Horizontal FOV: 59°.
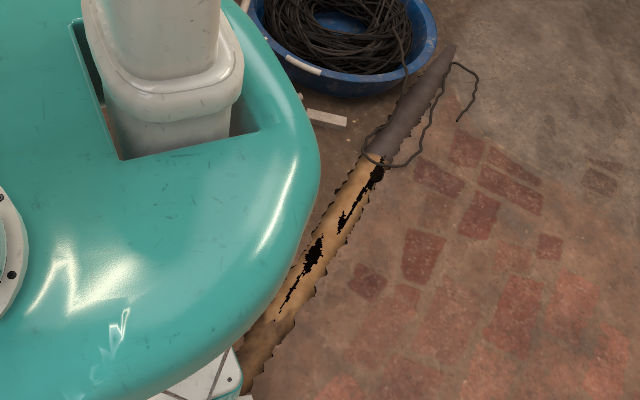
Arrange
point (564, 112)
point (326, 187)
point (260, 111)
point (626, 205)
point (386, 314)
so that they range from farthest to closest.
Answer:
point (564, 112) → point (626, 205) → point (326, 187) → point (386, 314) → point (260, 111)

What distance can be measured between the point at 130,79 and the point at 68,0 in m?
0.188

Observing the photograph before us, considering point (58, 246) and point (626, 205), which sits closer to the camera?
point (58, 246)

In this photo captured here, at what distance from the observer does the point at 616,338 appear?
1.561m

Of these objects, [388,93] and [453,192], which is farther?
[388,93]

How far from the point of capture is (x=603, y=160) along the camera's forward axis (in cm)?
196.7

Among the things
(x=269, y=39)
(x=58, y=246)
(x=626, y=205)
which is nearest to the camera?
(x=58, y=246)

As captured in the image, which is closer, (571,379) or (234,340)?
(234,340)

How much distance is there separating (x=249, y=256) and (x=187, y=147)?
4.65 inches

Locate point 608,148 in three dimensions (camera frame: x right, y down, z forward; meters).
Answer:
(1.026, -0.183, 2.009)

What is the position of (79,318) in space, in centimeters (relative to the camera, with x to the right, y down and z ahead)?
(-17.0, 8.4, 40.0)

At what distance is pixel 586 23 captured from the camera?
96.32 inches

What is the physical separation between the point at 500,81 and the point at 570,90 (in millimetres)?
294

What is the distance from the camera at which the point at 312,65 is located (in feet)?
5.646

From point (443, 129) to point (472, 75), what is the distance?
0.331m

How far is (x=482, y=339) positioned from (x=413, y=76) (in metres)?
0.964

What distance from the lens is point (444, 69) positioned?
204.9cm

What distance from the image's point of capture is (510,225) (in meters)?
1.708

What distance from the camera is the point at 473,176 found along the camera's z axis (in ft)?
5.869

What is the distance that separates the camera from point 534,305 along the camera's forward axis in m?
1.563

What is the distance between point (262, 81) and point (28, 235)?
0.261 m

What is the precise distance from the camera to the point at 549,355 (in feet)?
4.871

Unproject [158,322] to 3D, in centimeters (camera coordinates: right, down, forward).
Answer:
(-11.8, 8.9, 41.2)
